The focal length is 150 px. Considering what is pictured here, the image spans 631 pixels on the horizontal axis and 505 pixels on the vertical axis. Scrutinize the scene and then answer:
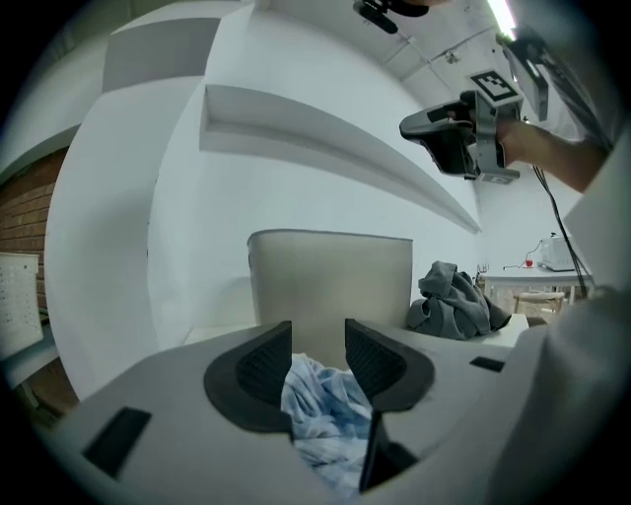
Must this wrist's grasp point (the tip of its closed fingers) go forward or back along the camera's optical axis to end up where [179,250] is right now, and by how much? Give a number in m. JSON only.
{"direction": "forward", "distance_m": 0.219}

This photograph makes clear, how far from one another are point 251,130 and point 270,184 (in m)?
0.24

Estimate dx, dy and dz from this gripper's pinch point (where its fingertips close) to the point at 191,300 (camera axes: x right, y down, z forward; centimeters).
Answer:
(-37.9, 9.2, 24.1)

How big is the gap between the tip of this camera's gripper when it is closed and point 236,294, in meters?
0.41

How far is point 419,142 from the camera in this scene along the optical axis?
0.18 metres

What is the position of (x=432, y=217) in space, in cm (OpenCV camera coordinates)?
(98.9, -29.0, 108.6)

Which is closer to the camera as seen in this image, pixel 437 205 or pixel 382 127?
pixel 382 127

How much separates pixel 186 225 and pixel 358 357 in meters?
0.51

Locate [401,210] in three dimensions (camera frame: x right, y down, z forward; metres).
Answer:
(0.525, -0.253, 0.844)

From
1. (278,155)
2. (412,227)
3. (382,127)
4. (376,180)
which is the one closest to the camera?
(278,155)

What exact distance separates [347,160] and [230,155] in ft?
1.70

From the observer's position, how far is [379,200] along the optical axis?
0.74m

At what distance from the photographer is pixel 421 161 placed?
749 mm

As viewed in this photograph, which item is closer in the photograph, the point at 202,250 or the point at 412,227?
the point at 202,250

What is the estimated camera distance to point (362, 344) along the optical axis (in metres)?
0.09

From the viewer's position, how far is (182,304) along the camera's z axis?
0.34 m

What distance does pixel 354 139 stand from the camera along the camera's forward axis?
56.1 centimetres

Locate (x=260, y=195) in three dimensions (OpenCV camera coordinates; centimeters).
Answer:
(-18.9, -18.4, 46.2)

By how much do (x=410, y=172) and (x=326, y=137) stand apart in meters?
0.60

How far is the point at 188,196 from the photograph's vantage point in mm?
352

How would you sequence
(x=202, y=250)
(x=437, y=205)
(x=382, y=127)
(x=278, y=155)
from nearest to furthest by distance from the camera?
1. (x=202, y=250)
2. (x=278, y=155)
3. (x=382, y=127)
4. (x=437, y=205)

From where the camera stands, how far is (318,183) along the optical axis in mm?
571

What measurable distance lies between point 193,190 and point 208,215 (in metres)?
0.10

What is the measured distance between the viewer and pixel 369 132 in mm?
518

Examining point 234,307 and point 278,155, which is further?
point 278,155

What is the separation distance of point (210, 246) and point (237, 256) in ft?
0.28

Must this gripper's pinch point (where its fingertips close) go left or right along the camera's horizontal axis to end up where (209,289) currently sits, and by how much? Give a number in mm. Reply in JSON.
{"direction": "left", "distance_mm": 328}
